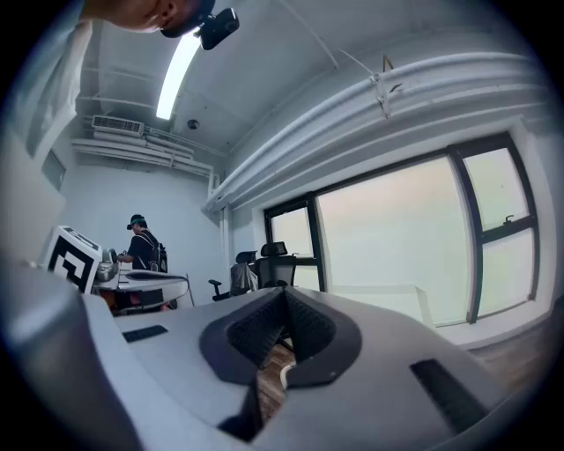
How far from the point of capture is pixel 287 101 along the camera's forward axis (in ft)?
5.339

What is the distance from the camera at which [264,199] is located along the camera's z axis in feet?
6.686

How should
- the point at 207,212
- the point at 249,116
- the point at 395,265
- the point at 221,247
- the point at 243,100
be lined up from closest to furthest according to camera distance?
1. the point at 395,265
2. the point at 243,100
3. the point at 249,116
4. the point at 221,247
5. the point at 207,212

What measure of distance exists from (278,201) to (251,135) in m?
1.417

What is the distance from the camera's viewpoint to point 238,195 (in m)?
2.087

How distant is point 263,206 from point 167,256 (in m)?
2.056

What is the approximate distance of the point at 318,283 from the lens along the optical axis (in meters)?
1.667

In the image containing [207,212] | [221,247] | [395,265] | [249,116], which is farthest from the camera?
[207,212]

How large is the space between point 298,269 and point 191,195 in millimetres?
2604

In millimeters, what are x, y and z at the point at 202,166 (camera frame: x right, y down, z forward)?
(-1617, -1119, 2348)

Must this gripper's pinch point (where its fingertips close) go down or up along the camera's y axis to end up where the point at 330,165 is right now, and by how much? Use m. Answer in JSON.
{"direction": "up", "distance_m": 0.654}

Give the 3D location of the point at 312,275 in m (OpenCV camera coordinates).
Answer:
(0.425, 0.756, 1.741)

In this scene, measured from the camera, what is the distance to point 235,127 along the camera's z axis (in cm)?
215.7

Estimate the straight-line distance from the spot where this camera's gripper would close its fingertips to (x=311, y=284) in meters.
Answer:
1.882

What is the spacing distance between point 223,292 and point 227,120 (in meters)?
3.431

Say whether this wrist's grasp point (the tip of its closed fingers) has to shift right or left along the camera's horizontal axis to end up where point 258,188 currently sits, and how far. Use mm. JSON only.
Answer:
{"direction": "left", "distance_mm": 378}

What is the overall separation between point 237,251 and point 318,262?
5.349 feet

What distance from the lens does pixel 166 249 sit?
199.9cm

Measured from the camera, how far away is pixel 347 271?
4.698ft

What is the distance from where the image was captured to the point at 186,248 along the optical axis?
2273mm

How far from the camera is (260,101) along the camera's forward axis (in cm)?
169.3

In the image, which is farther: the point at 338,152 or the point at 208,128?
the point at 208,128

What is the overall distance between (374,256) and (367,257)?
0.078 meters

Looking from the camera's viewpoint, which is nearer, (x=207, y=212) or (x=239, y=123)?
(x=239, y=123)

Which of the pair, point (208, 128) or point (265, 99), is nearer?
point (265, 99)

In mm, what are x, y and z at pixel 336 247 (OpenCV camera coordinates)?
(675, 335, 1559)

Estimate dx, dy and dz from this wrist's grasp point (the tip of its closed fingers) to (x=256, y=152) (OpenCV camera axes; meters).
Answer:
(-0.260, -0.761, 1.165)
